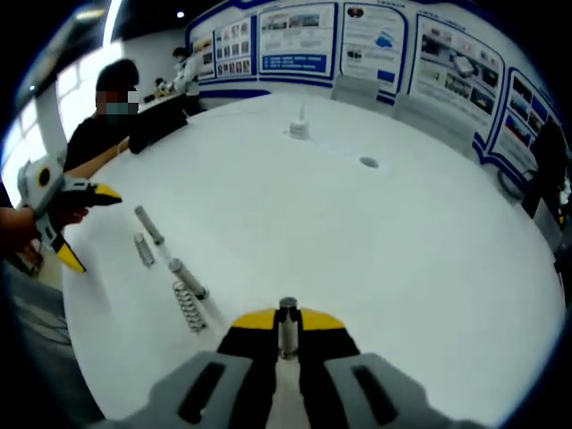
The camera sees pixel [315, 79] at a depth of 69 inches.
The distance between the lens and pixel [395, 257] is 8 inches.
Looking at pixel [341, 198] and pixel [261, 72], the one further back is pixel [261, 72].
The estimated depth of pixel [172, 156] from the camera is 14 inches.
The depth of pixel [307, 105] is 26 inches.
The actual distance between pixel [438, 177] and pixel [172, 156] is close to 25 inches.
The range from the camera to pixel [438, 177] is 13 inches.
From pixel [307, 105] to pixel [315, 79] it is 65 inches.
